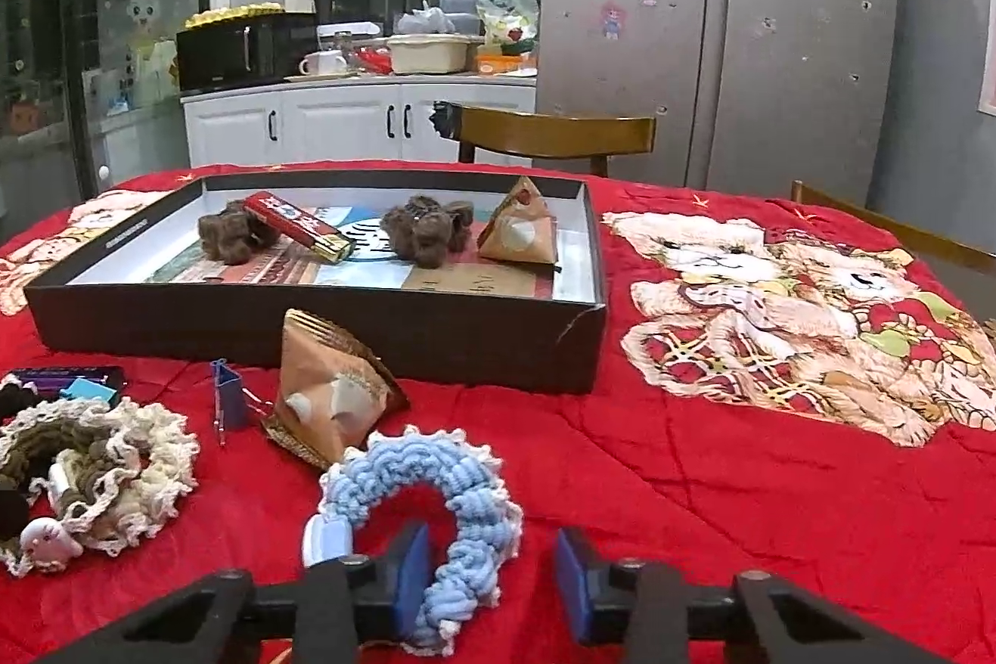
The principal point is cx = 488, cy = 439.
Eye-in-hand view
If the camera's axes are x right, y down, z forward, what are the coordinates of the brown triangular pouch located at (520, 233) relative to the camera, in mm? (17, -96, 312)
Determine the 3D coordinates of the red packet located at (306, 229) in the camera frame, defined as x right, y down, z forward, and express them in mm. (-115, -107, 329)
